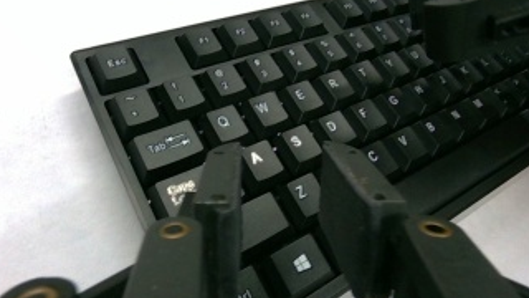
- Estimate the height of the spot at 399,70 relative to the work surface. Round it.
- 1 inch
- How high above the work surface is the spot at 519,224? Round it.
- 0 inches
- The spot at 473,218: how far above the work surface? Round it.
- 0 inches
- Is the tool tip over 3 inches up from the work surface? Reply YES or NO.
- NO
